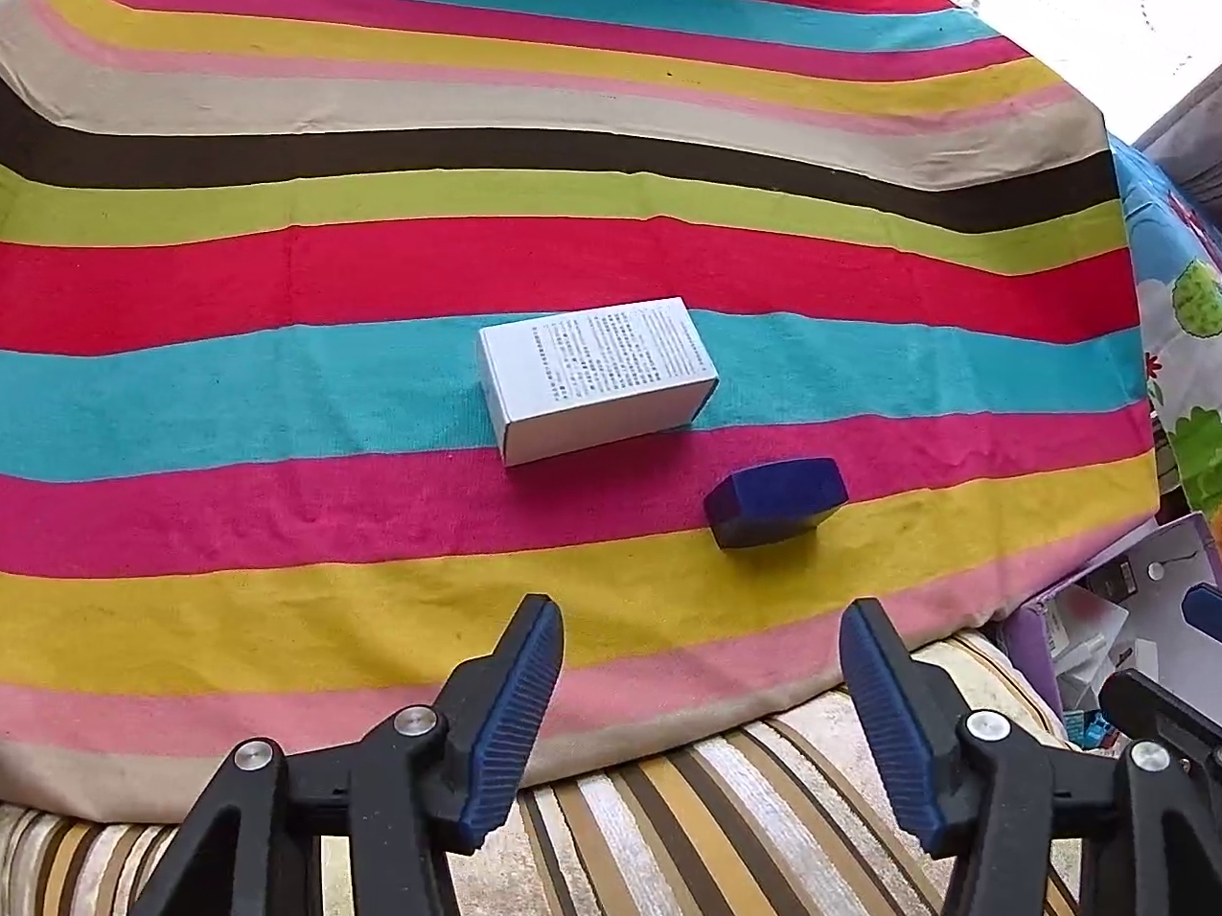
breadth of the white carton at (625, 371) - 2.0in
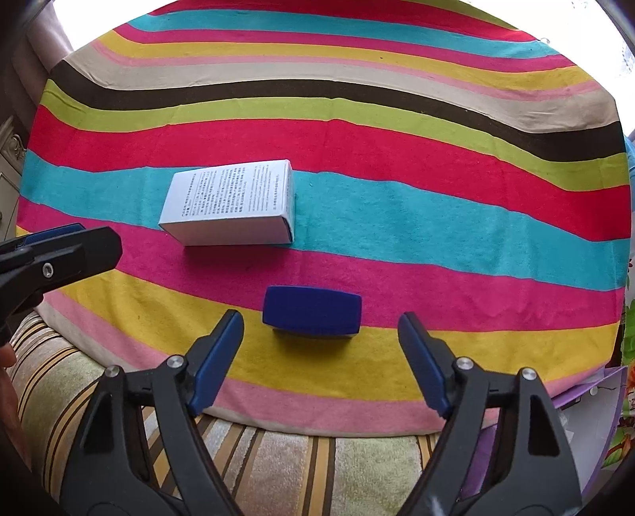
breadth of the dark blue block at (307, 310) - 0.9in
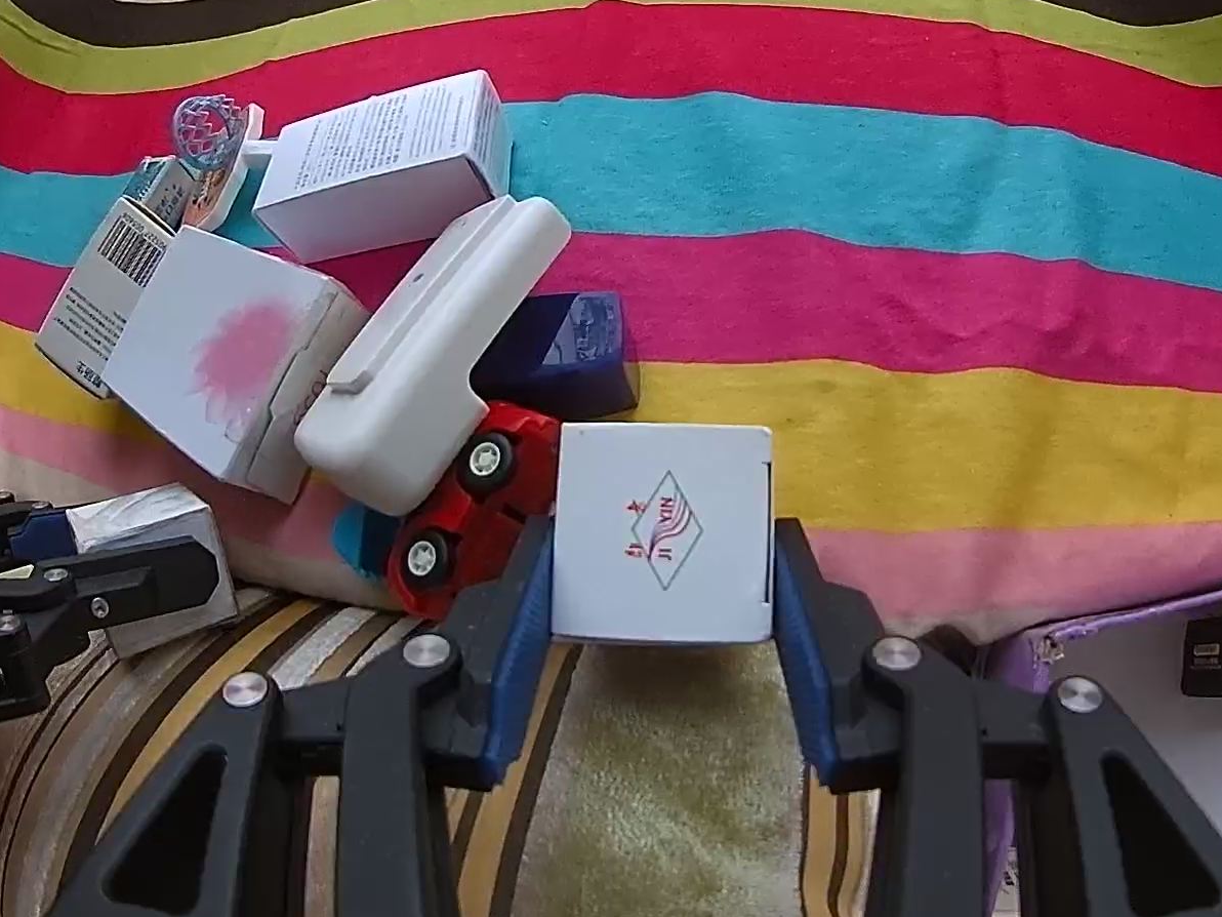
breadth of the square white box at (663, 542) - 1.5in
